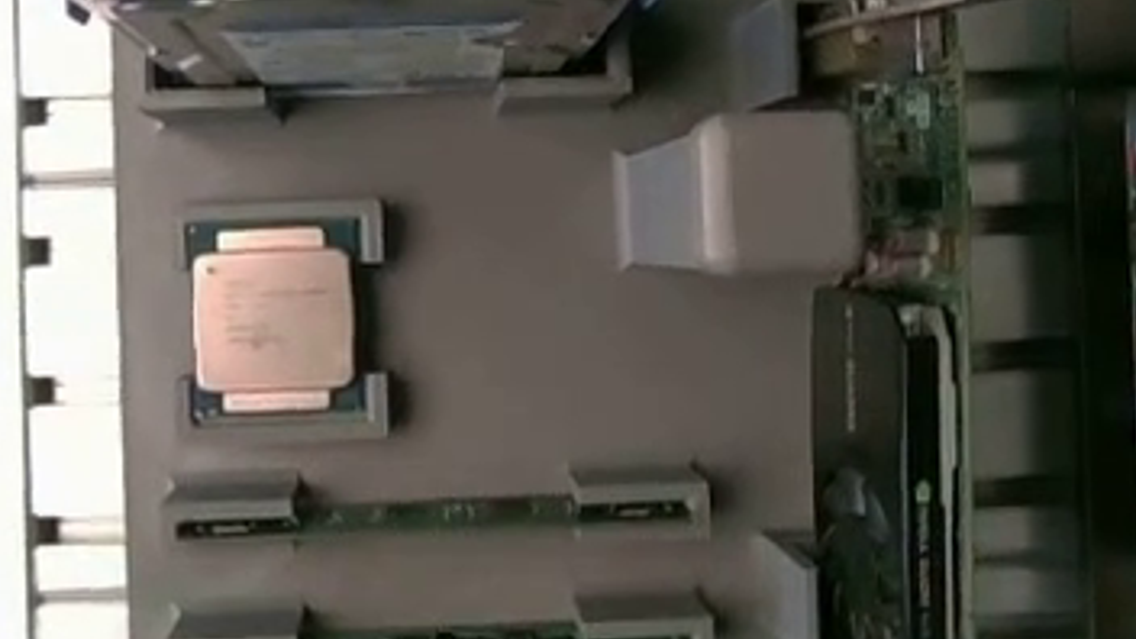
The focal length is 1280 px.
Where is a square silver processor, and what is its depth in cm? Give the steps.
Location: (275, 317)
Edge pixels: (196, 323), (354, 318)
Apparent span = √((354 − 196)² + (323 − 318)²) = 158 px
Real span ≈ 4.3 cm
Distance = focal length × real span / apparent span = 1280 × 4.3 / 158 = 34.8 cm
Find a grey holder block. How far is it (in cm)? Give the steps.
Location: (756, 195)
Edge pixels: (737, 114), (737, 272)
Apparent span = 272 − 114 = 158 px
Real span ≈ 2.8 cm
Distance = focal length × real span / apparent span = 1280 × 2.8 / 158 = 22.7 cm
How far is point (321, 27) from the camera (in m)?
0.255
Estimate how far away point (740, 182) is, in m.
0.225
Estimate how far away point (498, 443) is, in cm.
35.8
